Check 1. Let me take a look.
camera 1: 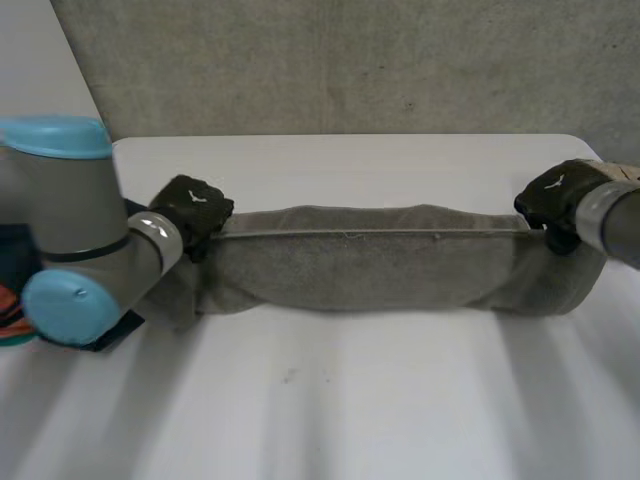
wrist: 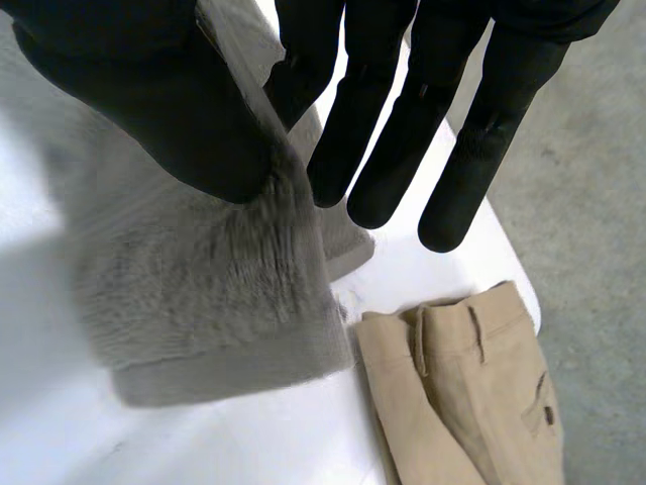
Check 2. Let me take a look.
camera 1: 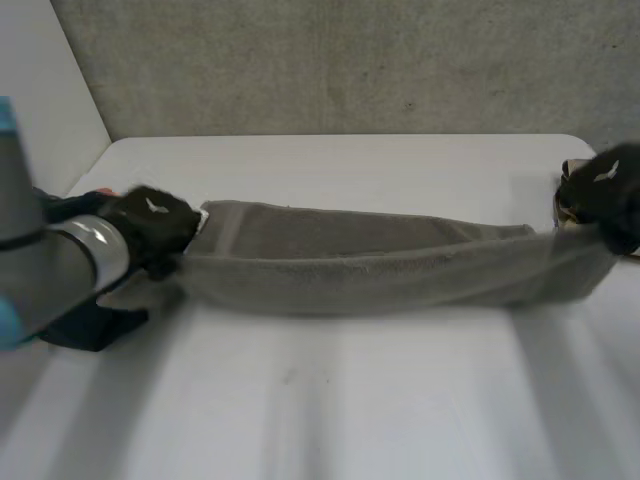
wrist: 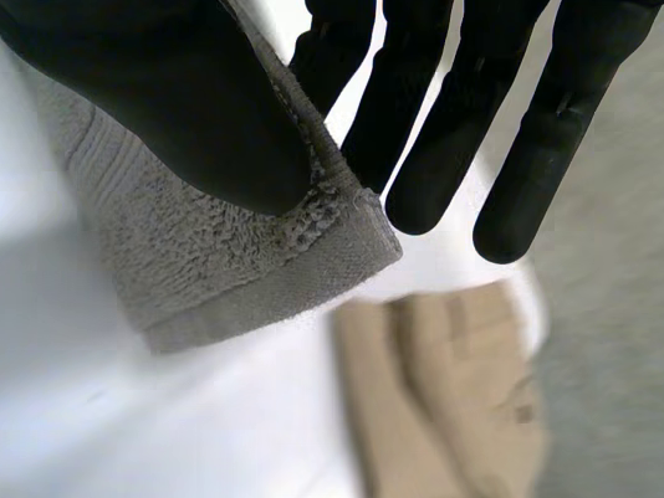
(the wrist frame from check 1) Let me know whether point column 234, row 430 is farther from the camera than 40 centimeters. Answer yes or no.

No

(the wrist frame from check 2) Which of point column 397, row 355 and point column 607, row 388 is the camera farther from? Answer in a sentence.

Comparing point column 607, row 388 and point column 397, row 355, the more distant object is point column 607, row 388.

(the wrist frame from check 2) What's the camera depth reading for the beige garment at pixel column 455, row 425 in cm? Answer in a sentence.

From where the picture was taken, the beige garment at pixel column 455, row 425 is about 36.0 centimeters away.

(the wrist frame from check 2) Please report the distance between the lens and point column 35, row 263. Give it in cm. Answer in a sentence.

The camera is separated from point column 35, row 263 by 26.2 centimeters.

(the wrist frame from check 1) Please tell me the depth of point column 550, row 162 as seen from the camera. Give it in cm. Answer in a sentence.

The distance between the lens and point column 550, row 162 is 56.4 centimeters.

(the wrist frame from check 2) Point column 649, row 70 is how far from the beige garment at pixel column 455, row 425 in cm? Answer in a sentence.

Measured point to point, the beige garment at pixel column 455, row 425 and point column 649, row 70 are 48.1 centimeters apart.

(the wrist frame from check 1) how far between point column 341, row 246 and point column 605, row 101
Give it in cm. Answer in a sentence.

The direct distance between point column 341, row 246 and point column 605, row 101 works out to 41.8 centimeters.

